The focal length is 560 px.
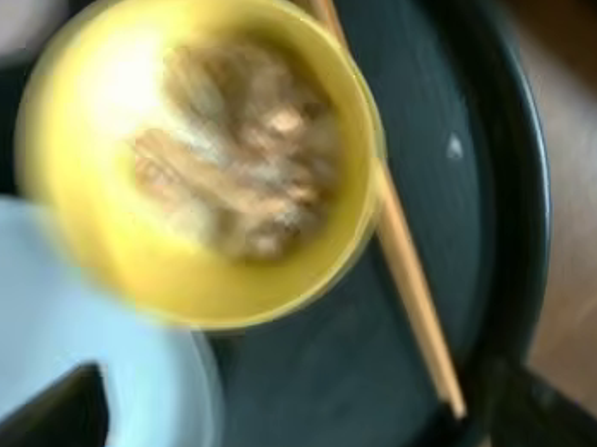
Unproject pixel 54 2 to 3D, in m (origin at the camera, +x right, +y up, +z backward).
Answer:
(-0.100, 0.090, -0.222)

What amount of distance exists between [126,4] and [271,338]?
15.5cm

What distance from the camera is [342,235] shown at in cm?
20.7

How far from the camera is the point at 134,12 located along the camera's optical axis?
18.1 centimetres

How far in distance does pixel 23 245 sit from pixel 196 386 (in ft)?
0.329

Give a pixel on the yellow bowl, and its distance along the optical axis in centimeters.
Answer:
[96, 141], 21.5 centimeters

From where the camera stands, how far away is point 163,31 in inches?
7.79

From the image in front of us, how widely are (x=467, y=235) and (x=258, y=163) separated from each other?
0.098m

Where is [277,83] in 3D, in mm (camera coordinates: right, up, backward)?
(-8, 52, -203)

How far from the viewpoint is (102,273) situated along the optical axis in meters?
0.204

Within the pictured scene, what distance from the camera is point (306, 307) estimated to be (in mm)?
255

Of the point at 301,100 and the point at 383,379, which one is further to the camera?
the point at 383,379

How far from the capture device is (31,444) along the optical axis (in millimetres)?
70

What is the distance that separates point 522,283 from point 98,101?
18.8 centimetres

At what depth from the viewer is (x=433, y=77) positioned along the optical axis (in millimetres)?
225

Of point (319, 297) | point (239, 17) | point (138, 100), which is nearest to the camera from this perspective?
point (239, 17)

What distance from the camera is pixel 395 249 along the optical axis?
9.49 inches

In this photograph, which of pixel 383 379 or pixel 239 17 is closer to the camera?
pixel 239 17
